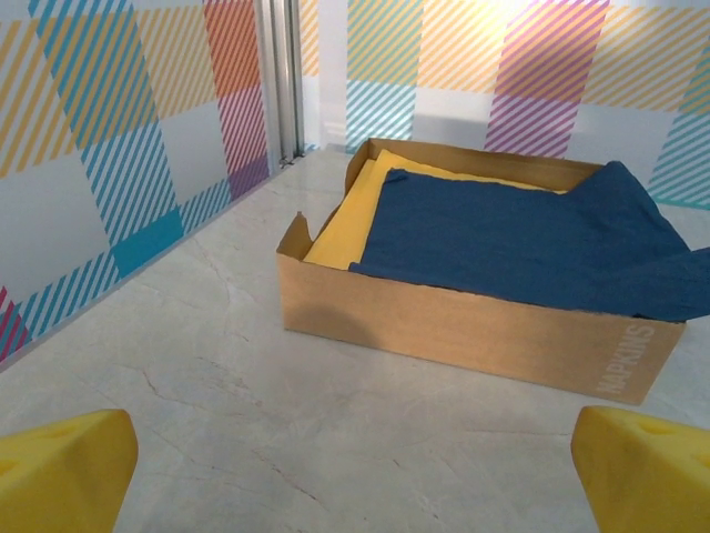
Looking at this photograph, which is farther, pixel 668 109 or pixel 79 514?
pixel 668 109

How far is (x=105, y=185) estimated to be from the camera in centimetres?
36.1

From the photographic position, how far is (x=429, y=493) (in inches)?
7.44

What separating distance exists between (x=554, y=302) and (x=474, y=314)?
0.202 feet

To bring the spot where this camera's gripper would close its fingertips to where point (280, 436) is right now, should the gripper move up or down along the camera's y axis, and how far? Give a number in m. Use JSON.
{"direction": "down", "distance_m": 0.047}

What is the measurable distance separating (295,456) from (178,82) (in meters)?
0.360

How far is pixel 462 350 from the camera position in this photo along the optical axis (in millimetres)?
240

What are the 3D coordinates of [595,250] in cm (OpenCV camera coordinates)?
(16.6, -1.2, 29.2)

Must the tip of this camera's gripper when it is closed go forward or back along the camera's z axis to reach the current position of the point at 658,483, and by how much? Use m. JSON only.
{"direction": "back", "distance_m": 0.023}

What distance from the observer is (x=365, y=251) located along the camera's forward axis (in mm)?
293

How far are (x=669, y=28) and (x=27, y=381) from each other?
569mm

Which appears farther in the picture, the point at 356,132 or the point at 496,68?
the point at 356,132

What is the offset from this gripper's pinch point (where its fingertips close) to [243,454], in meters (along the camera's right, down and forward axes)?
(-0.050, 0.052, 0.111)

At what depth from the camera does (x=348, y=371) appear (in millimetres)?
247

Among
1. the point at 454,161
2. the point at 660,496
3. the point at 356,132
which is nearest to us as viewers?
the point at 660,496

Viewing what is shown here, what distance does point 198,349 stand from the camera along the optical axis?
26.0 centimetres

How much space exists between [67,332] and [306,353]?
0.500ft

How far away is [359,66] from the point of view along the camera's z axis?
0.517m

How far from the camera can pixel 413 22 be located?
0.471 meters

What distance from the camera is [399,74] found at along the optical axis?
19.86 inches

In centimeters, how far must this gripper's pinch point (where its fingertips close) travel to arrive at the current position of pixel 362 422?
13.3

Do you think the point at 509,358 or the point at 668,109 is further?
the point at 668,109

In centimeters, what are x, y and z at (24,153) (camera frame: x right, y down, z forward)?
(-22.1, -7.8, 29.4)

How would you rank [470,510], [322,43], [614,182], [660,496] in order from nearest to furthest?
[660,496]
[470,510]
[614,182]
[322,43]

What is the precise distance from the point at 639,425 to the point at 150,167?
417mm

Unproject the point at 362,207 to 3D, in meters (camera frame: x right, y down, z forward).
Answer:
(0.011, -0.048, 0.347)

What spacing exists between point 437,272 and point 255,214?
0.198 m
